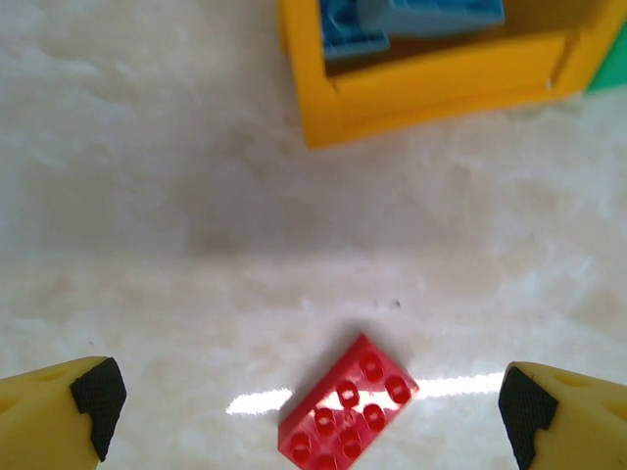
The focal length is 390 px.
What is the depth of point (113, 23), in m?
0.180
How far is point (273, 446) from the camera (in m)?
0.191
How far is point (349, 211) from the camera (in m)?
0.188
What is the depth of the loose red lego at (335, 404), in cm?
17.3
